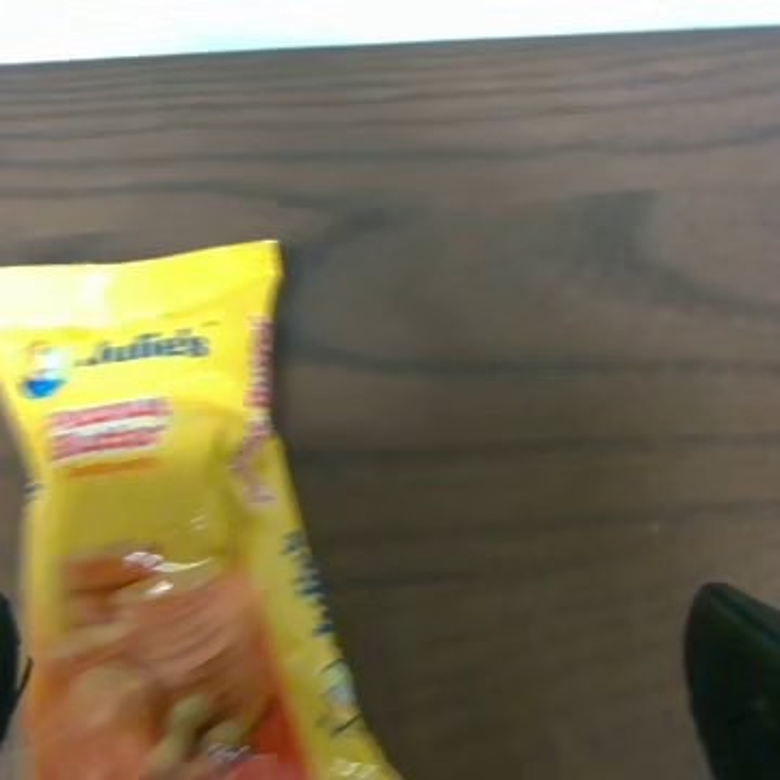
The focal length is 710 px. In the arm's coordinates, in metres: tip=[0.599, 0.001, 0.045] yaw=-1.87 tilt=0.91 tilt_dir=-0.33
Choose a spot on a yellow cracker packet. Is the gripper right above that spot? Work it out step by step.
Yellow cracker packet: pixel (189, 683)
Spot straight below the gripper: (332, 667)
Error right in the image ≈ -0.024 m
Error up in the image ≈ -0.003 m
Image right, in the arm's axes = (cos(yaw), sin(yaw)) = (cos(-1.87), sin(-1.87)) = (-0.295, -0.956)
Image up, in the arm's axes = (-sin(yaw), cos(yaw)) = (0.956, -0.295)
Move = error right × image right + error up × image up = -0.024 × (-0.295, -0.956) + (-0.003) × (0.956, -0.295) = (0.004, 0.024) m
New position = tip + move = (0.599, 0.001) + (0.004, 0.024) = (0.603, 0.025) m
Distance to move = √(0.004² + 0.024²) = 0.024 m
Lined up (within 0.02 m)? 0.024 ≥ 0.02, so no
